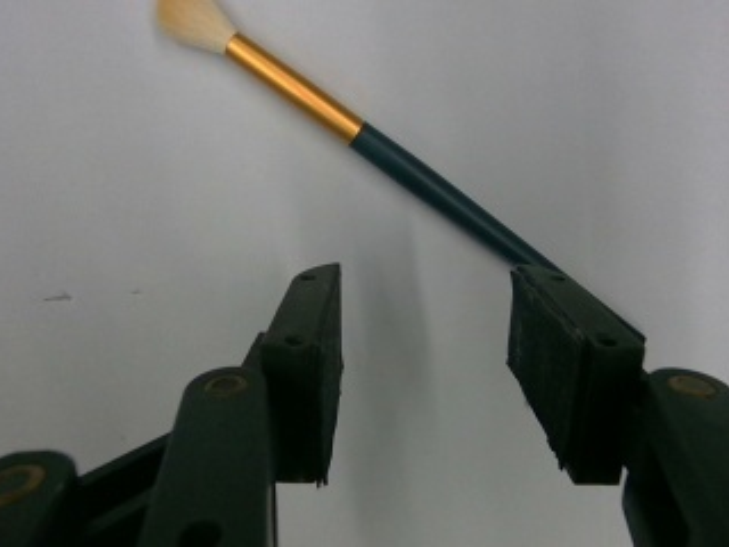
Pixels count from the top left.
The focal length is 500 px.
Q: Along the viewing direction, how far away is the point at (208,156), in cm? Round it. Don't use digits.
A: Twelve centimetres.
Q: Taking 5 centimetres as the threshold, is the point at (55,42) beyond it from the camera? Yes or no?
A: Yes.
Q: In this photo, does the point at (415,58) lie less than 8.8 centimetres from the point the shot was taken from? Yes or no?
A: No.
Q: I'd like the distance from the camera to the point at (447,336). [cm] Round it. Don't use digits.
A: Fourteen centimetres.
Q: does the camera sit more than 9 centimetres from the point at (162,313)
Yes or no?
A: Yes.
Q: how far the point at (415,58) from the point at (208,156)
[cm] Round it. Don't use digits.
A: Six centimetres.
